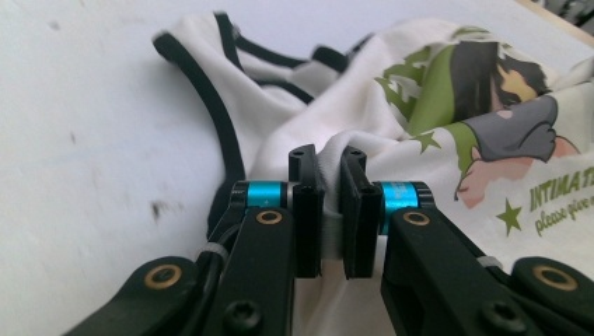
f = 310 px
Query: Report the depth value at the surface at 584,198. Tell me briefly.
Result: Depth: 17.4 centimetres.
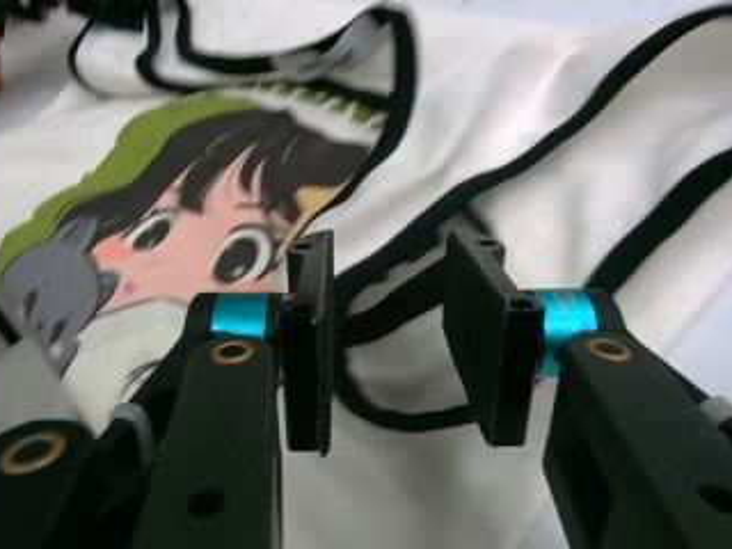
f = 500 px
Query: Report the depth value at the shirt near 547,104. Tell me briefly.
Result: Depth: 18.9 centimetres.
